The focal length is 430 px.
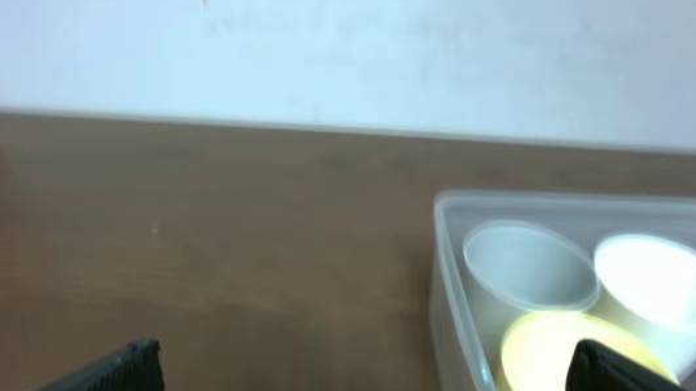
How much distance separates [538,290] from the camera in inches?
11.00

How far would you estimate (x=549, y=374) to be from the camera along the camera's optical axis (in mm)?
213

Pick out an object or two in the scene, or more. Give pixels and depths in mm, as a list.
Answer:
- container (463, 302): 200 mm

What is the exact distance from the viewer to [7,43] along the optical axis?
57.3 centimetres

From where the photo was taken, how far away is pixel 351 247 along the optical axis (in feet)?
1.284

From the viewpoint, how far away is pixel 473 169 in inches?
20.82

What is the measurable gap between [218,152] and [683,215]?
47.4cm

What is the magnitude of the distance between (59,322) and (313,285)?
0.185m

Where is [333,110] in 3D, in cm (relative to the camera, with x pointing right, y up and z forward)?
(-2.0, 11.6, 59.2)

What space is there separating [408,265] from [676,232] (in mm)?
200

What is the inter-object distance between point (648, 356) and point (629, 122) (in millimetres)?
493

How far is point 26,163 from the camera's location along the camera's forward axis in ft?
1.628

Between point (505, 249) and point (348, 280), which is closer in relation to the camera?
point (505, 249)

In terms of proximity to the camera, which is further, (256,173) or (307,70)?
(307,70)

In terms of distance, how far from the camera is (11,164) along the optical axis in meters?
0.492

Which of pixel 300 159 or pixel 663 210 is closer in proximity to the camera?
pixel 663 210

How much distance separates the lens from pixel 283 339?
300 millimetres

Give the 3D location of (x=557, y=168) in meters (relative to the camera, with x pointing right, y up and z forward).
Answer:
(0.269, 0.034, 0.539)
